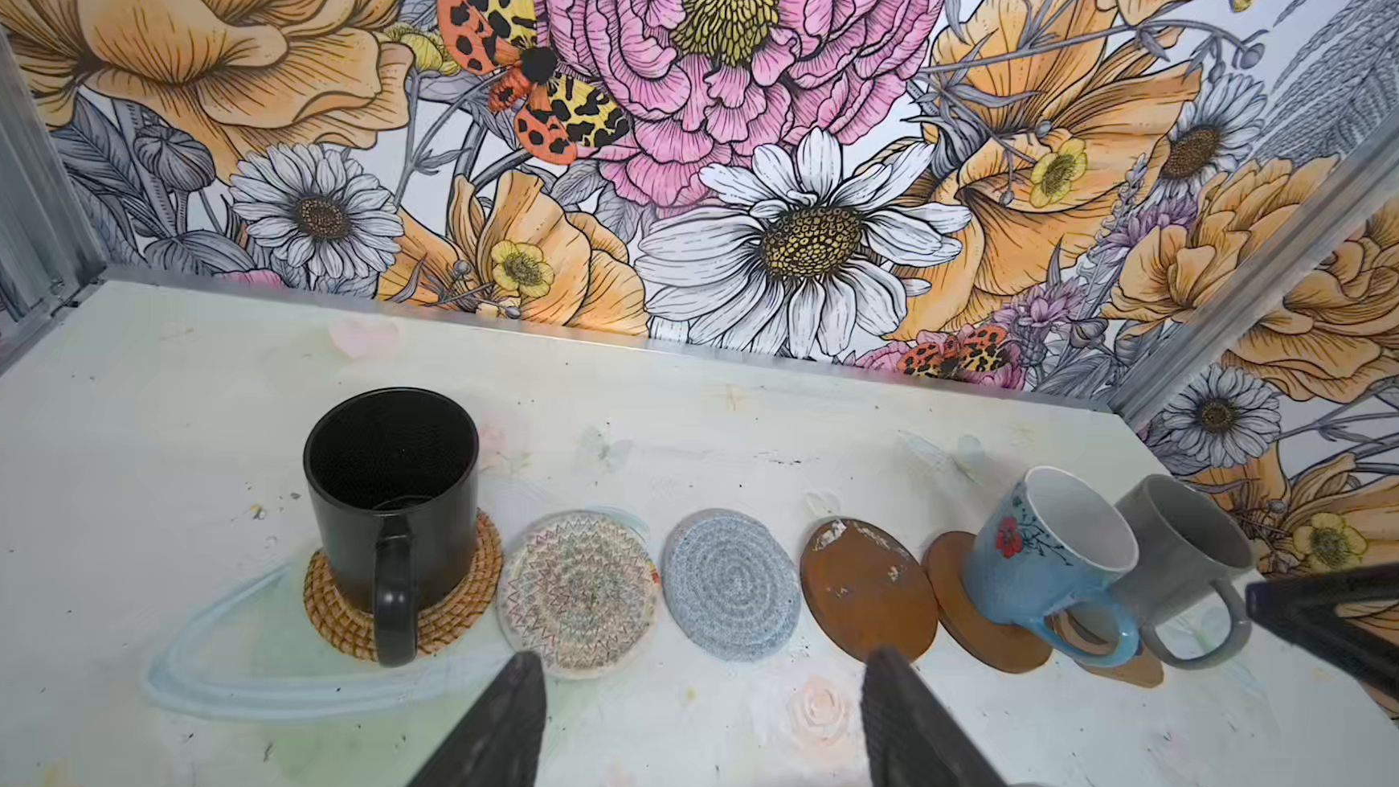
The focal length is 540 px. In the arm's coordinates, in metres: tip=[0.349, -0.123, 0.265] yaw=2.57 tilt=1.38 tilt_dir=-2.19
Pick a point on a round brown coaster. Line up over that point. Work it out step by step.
Round brown coaster: at (868, 594)
Going straight down, the gripper lands: below the picture
Gap right in the picture ≈ 0.198 m
Gap up in the picture ≈ 0.184 m
Picture right, in the arm's axes = (cos(yaw), sin(yaw)) = (cos(2.57), sin(2.57)) = (-0.841, 0.541)
Picture up, in the arm's axes = (-sin(yaw), cos(yaw)) = (-0.541, -0.841)
Move = gap right · picture right + gap up · picture up = 0.198 · (-0.841, 0.541) + 0.184 · (-0.541, -0.841) = (-0.266, -0.048) m
Goal = tip + move = (0.349, -0.123) + (-0.266, -0.048) = (0.083, -0.171) m
Distance to move = √((-0.266)² + (-0.048)²) = 0.270 m
Lined up already (within 0.02 m)? 0.270 ≥ 0.02, so no
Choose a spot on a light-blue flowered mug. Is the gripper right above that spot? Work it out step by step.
Light-blue flowered mug: at (1056, 547)
Going straight down, the gripper lands: below the picture
Gap right in the picture ≈ 0.282 m
Gap up in the picture ≈ 0.172 m
Picture right, in the arm's axes = (cos(yaw), sin(yaw)) = (cos(2.57), sin(2.57)) = (-0.841, 0.541)
Picture up, in the arm's axes = (-sin(yaw), cos(yaw)) = (-0.541, -0.841)
Move = gap right · picture right + gap up · picture up = 0.282 · (-0.841, 0.541) + 0.172 · (-0.541, -0.841) = (-0.330, 0.008) m
Goal = tip + move = (0.349, -0.123) + (-0.330, 0.008) = (0.019, -0.115) m
Distance to move = √((-0.330)² + 0.008²) = 0.330 m
Lined up (within 0.02 m)? 0.330 ≥ 0.02, so no
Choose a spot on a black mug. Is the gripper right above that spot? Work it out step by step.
Black mug: at (391, 449)
Going straight down, the gripper lands: below the picture
Gap right in the picture ≈ -0.141 m
Gap up in the picture ≈ 0.188 m
Picture right, in the arm's axes = (cos(yaw), sin(yaw)) = (cos(2.57), sin(2.57)) = (-0.841, 0.541)
Picture up, in the arm's axes = (-sin(yaw), cos(yaw)) = (-0.541, -0.841)
Move = gap right · picture right + gap up · picture up = -0.141 · (-0.841, 0.541) + 0.188 · (-0.541, -0.841) = (0.017, -0.234) m
Goal = tip + move = (0.349, -0.123) + (0.017, -0.234) = (0.366, -0.357) m
Distance to move = √(0.017² + (-0.234)²) = 0.235 m
Lined up (within 0.02 m)? 0.235 ≥ 0.02, so no
